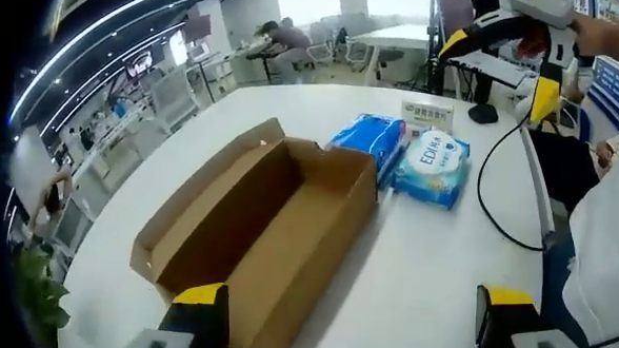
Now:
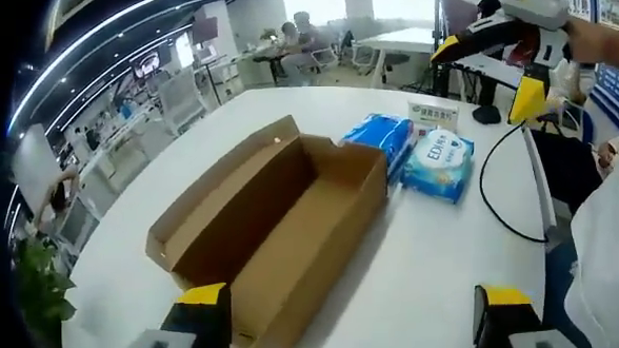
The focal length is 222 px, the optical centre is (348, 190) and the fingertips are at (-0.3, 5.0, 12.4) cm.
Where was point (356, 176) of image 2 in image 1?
[343, 182]
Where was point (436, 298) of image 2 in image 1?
[429, 307]
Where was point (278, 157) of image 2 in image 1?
[263, 161]
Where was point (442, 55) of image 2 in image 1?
[450, 50]
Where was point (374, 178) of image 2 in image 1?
[362, 184]
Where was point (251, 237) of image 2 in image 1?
[236, 245]
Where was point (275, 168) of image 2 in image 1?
[259, 172]
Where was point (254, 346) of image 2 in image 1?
out of view
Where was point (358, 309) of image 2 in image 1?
[347, 318]
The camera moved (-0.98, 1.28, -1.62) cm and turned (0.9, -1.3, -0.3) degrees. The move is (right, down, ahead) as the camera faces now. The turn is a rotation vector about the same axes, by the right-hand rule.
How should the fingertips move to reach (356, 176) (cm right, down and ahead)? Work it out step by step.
In image 1: (343, 182)
Lens distortion: small
Without the rotation = (343, 182) rotated by (-0.9, 1.3, 0.3) degrees = (348, 185)
Shift in y = 185 - 176 = 9 px, too small to triangulate
Estimated depth ≈ 35.5 cm
Right of the camera = (x - centre x) × depth / focal length = (356 - 348) × 35.5 / 222 = 1.3 cm
Down from the camera = (y - centre y) × depth / focal length = (176 - 190) × 35.5 / 222 = -2.2 cm
Offset = (right, down, depth) - fingertips = (1.3, -2.2, 35.5) - (-0.3, 5.0, 12.4) = (1.6, -7.2, 23.1) cm
Would closing now pinch that exact spot? no
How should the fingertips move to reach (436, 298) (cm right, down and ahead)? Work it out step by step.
In image 1: (429, 307)
Lens distortion: too large to triangulate
Estimated depth ≈ 23.3 cm
Right of the camera ≈ 10.7 cm
Down from the camera ≈ 13.2 cm
Offset = (right, down, depth) - fingertips = (10.7, 13.2, 23.3) - (-0.3, 5.0, 12.4) = (11.0, 8.2, 10.9) cm
Would closing now pinch that exact spot? no
